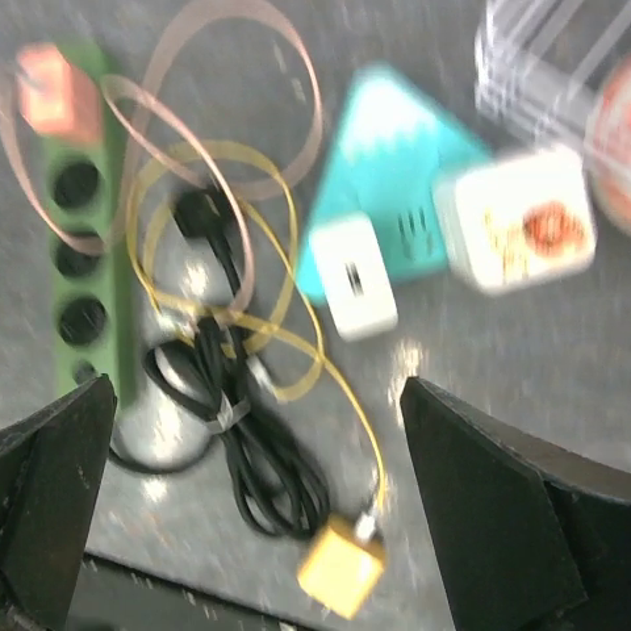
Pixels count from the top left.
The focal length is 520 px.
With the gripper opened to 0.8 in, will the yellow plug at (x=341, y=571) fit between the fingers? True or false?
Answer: False
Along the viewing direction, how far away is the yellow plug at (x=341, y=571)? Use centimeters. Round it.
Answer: 32 cm
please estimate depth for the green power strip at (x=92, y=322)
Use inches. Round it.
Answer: 13 in
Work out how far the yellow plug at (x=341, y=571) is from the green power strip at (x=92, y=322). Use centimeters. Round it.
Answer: 22 cm
